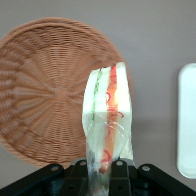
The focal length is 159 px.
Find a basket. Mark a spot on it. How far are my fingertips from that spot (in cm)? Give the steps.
Where the fingertips would meet: pixel (106, 150), depth ≈ 16.3 cm
Basket: pixel (38, 89), depth ≈ 34.4 cm
Ahead = object depth − fingertip depth = 34.4 − 16.3 = 18.1 cm
Right of the fingertips ≈ -16.0 cm
Down from the fingertips ≈ -7.5 cm
Total distance = √(ahead² + right² + down²) = √(18.1² + (-16.0)² + (-7.5)²) = 25.3 cm
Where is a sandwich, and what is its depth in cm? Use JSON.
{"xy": [108, 123], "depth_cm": 14.5}
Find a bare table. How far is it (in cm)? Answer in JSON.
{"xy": [157, 37], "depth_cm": 35.6}
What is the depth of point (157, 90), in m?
0.36
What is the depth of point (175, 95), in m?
0.36
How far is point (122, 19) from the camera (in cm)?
35.1
